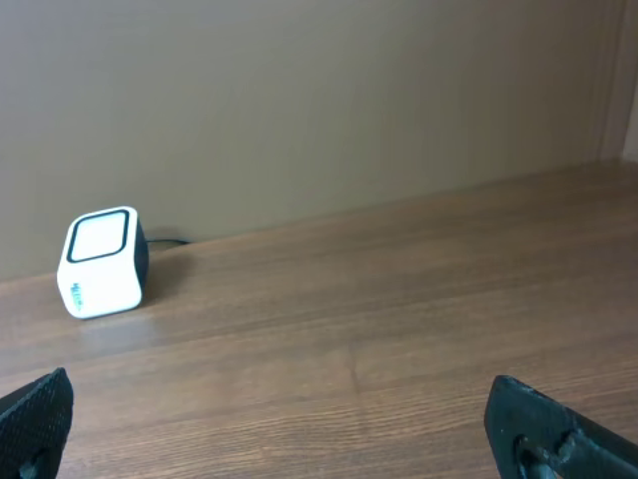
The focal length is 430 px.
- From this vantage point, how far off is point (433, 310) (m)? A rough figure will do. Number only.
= 0.41
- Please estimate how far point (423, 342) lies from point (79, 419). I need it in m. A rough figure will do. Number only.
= 0.30
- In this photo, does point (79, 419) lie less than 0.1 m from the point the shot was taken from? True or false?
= false
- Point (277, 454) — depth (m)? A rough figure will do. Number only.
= 0.29
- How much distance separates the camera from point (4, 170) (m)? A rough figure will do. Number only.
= 0.53
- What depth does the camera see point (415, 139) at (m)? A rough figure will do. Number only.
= 0.62
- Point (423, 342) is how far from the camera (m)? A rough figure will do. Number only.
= 0.38
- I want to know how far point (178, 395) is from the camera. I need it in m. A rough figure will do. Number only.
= 0.35
